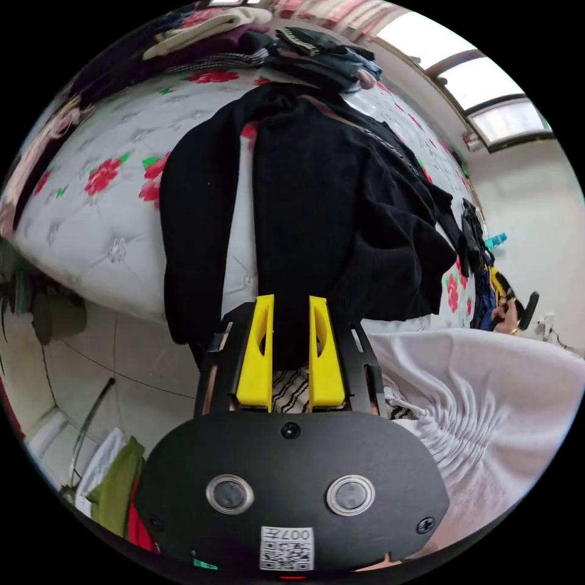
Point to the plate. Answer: plate not found
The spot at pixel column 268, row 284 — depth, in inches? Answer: 6.8
